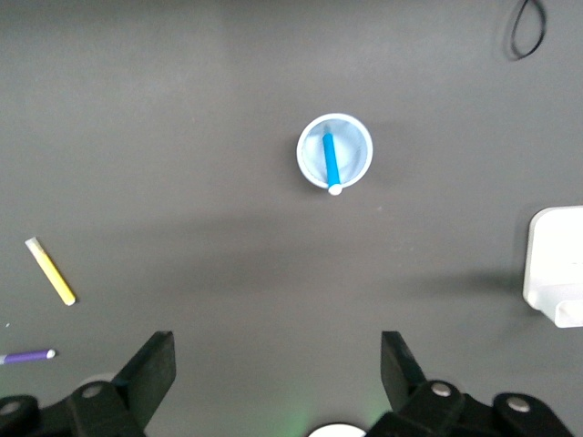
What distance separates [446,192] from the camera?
1.744ft

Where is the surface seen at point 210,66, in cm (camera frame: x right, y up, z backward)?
(-11.8, 21.8, -49.7)

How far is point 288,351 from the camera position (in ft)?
2.097

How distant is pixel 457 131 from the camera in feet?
1.651

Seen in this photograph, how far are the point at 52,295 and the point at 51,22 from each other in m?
0.451

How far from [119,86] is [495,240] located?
61.7 cm

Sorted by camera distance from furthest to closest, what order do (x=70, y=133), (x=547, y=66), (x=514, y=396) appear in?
(x=70, y=133)
(x=547, y=66)
(x=514, y=396)

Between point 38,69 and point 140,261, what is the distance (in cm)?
32.6

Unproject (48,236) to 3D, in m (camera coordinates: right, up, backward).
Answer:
(-0.420, -0.028, -0.598)

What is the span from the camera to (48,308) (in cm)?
64.4

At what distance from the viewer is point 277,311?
614 millimetres

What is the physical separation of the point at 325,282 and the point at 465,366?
0.299 meters

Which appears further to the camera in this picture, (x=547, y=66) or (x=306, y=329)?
(x=306, y=329)

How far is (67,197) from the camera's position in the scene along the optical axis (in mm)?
573

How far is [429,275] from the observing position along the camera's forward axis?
57.5cm

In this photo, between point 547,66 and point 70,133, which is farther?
point 70,133

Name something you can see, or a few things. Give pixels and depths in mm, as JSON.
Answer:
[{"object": "blue marker", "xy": [331, 162], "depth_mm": 446}]

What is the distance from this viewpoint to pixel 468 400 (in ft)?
0.350
